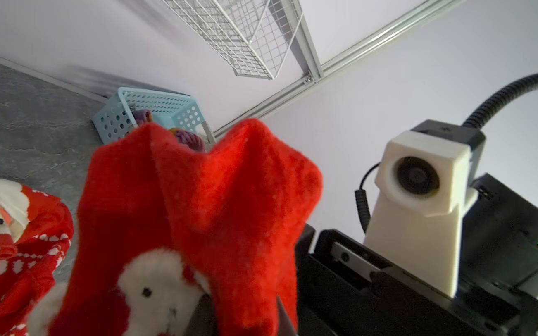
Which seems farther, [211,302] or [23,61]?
[23,61]

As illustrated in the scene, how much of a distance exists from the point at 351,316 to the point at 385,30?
2.681ft

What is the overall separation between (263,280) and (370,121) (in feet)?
2.671

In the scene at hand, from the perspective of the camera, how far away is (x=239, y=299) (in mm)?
70

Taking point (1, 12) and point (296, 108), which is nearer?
point (1, 12)

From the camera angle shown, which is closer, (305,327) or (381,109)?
(305,327)

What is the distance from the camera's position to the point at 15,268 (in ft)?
0.854

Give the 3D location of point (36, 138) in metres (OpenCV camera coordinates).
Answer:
(-0.316, -0.037, 0.338)

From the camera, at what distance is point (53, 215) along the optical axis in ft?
0.970

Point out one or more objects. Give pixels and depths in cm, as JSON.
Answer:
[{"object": "red Santa sock", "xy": [220, 206], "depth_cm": 8.1}]

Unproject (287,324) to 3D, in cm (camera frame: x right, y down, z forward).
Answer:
(0.4, 3.5, 7.2)

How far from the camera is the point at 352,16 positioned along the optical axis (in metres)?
0.687

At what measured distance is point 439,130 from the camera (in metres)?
0.134

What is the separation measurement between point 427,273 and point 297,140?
2.381 ft

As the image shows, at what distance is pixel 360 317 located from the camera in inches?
6.05

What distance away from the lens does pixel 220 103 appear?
0.793 m

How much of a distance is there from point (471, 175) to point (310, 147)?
0.722 metres

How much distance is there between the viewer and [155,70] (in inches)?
21.22
